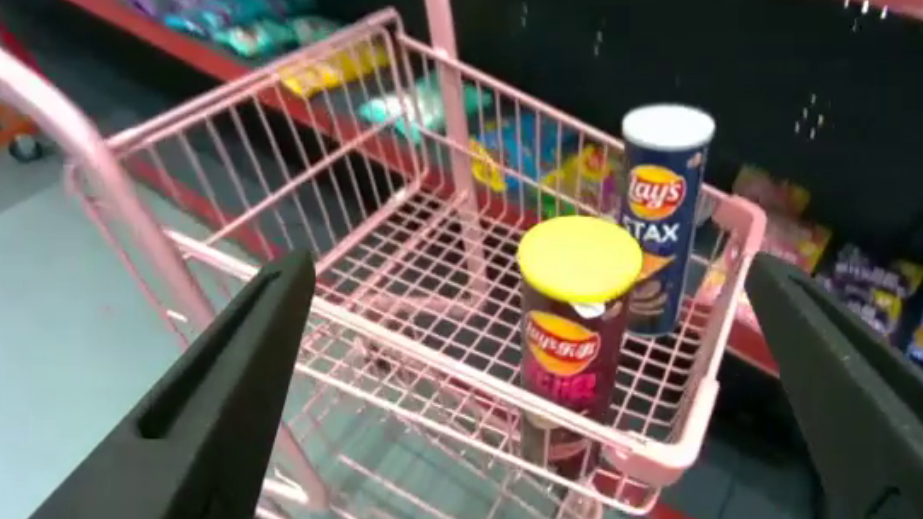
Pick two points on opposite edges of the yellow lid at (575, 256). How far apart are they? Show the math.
Physical size ≈ 7.0 cm
Opposite edges: (526, 232), (632, 285)
Size in the image = √((632 - 526)² + (285 - 232)²) = 119 px
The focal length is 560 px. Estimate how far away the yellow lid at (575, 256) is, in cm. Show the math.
Depth = focal length × physical size / size in the image = 560 × 7.0 / 119 = 32.9 cm
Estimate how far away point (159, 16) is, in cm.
115.4
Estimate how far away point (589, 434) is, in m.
0.338
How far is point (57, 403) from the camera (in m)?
1.151
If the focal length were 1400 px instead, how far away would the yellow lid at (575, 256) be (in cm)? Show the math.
Depth = focal length × physical size / size in the image = 1400 × 7.0 / 119 = 82.4 cm
